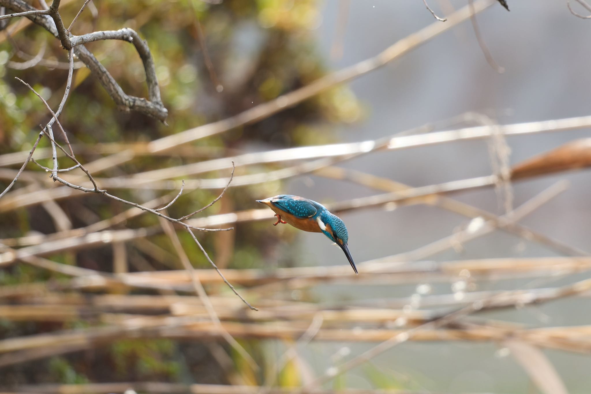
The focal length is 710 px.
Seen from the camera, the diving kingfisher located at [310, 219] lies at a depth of 912 mm.
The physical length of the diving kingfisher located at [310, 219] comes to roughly 160 mm.
